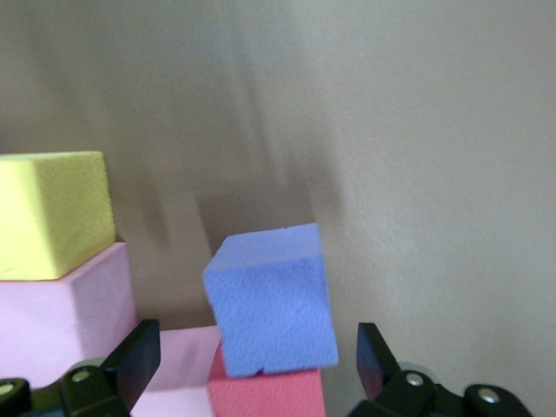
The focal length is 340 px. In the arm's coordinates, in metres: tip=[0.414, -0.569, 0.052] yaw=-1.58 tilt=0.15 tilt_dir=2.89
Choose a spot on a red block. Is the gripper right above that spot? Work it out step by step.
Red block: at (269, 395)
Where the gripper would land: (259, 339)
Offset right in the image ≈ 0.005 m
Offset up in the image ≈ -0.022 m
Image right, in the arm's axes = (cos(yaw), sin(yaw)) = (cos(-1.58), sin(-1.58)) = (-0.009, -1.000)
Image up, in the arm's axes = (-sin(yaw), cos(yaw)) = (1.000, -0.009)
Move = offset right * image right + offset up * image up = 0.005 * (-0.009, -1.000) + (-0.022) * (1.000, -0.009) = (-0.022, -0.005) m
New position = tip + move = (0.414, -0.569) + (-0.022, -0.005) = (0.392, -0.574) m
Length of the move = sqrt((-0.022)^2 + (-0.005)^2) = 0.023 m
Lined up (within 0.02 m)? 0.023 >= 0.02, so no
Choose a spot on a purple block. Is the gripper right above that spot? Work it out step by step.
Purple block: at (271, 301)
Where the gripper would land: (259, 339)
Offset right in the image ≈ 0.008 m
Offset up in the image ≈ 0.028 m
Image right, in the arm's axes = (cos(yaw), sin(yaw)) = (cos(-1.58), sin(-1.58)) = (-0.009, -1.000)
Image up, in the arm's axes = (-sin(yaw), cos(yaw)) = (1.000, -0.009)
Move = offset right * image right + offset up * image up = 0.008 * (-0.009, -1.000) + 0.028 * (1.000, -0.009) = (0.028, -0.008) m
New position = tip + move = (0.414, -0.569) + (0.028, -0.008) = (0.442, -0.577) m
Length of the move = sqrt(0.028^2 + (-0.008)^2) = 0.029 m
Lined up (within 0.02 m)? 0.029 >= 0.02, so no
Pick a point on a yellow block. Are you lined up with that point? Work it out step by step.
Yellow block: at (51, 214)
Where the gripper would land: (259, 339)
Offset right in the image ≈ -0.100 m
Offset up in the image ≈ 0.062 m
Image right, in the arm's axes = (cos(yaw), sin(yaw)) = (cos(-1.58), sin(-1.58)) = (-0.009, -1.000)
Image up, in the arm's axes = (-sin(yaw), cos(yaw)) = (1.000, -0.009)
Move = offset right * image right + offset up * image up = -0.100 * (-0.009, -1.000) + 0.062 * (1.000, -0.009) = (0.063, 0.099) m
New position = tip + move = (0.414, -0.569) + (0.063, 0.099) = (0.477, -0.470) m
Length of the move = sqrt(0.063^2 + 0.099^2) = 0.117 m
Lined up (within 0.02 m)? 0.117 >= 0.02, so no
